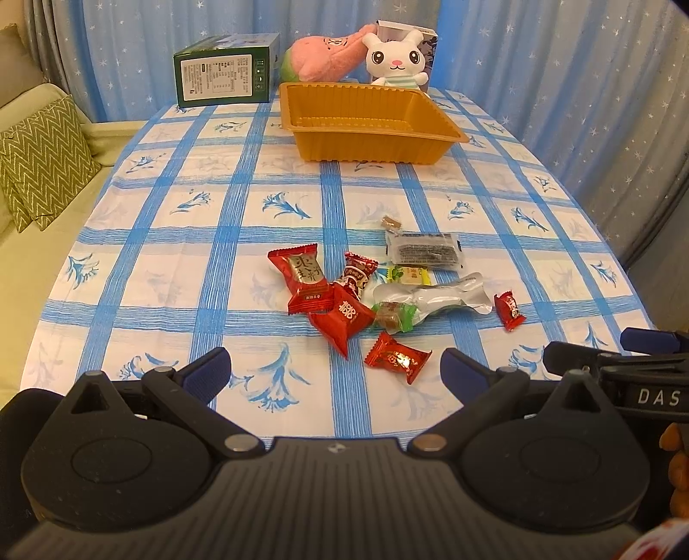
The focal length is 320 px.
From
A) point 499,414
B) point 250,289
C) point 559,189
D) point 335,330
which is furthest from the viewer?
point 559,189

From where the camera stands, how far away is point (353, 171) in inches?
17.32

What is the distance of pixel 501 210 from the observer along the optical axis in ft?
1.374

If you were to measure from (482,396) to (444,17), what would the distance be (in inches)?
38.61

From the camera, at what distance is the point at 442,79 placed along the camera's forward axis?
2.609 ft

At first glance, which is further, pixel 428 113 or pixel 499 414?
pixel 428 113

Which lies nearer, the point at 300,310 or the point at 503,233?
the point at 300,310

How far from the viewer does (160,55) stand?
815 millimetres

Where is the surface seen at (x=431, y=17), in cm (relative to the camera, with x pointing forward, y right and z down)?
(63.7, 26.0, -69.4)

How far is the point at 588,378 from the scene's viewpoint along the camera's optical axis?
0.070 m

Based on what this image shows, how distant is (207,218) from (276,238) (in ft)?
0.299

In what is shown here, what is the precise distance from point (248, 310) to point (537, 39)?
3.306 ft

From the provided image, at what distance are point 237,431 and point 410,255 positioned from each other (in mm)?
278

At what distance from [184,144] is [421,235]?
0.401m

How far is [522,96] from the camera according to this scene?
2.434ft

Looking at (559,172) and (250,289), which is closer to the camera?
(250,289)

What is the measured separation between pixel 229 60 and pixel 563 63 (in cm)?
88.7

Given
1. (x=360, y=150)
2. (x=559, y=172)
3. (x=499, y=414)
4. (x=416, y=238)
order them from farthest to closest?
(x=559, y=172)
(x=360, y=150)
(x=416, y=238)
(x=499, y=414)

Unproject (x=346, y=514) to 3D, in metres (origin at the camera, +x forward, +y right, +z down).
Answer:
(0.042, 0.002, 0.039)

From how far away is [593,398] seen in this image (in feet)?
0.205

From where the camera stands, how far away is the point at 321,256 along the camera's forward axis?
33.0cm

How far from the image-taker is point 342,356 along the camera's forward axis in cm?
24.3

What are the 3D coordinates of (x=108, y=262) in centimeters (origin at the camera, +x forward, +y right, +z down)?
(29.4, -25.5, -1.1)
